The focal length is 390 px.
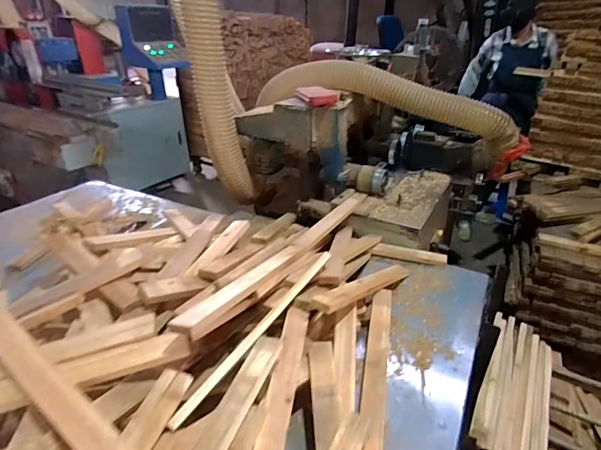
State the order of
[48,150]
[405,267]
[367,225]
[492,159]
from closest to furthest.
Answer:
[405,267] → [367,225] → [492,159] → [48,150]

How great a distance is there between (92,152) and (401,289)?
2116 millimetres

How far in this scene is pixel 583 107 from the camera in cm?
226.4

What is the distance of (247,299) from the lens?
0.846m

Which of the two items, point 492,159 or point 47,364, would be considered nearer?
point 47,364

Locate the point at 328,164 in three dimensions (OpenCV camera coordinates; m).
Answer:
(0.115, -0.239, 1.505)

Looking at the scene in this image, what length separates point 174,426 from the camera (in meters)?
0.667

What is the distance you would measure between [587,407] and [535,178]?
5.177ft

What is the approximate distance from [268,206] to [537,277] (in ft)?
4.517

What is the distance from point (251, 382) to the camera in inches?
27.30

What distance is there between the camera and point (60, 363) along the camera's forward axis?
2.235 ft

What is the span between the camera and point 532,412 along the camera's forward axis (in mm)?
987

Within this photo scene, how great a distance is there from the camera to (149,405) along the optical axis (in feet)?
2.183

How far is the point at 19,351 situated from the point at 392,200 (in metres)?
1.241

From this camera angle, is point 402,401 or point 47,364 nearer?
point 47,364

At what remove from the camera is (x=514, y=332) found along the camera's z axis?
1.268m

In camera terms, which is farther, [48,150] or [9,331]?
[48,150]

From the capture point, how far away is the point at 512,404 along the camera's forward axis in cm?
100.6

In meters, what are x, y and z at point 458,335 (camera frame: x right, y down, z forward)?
(0.433, 0.303, 1.018)

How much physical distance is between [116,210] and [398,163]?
53.97 inches

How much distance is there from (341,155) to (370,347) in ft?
2.714

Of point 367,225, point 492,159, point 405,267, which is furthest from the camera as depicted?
point 492,159

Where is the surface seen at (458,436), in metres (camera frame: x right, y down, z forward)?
(0.321, 0.428, 0.756)
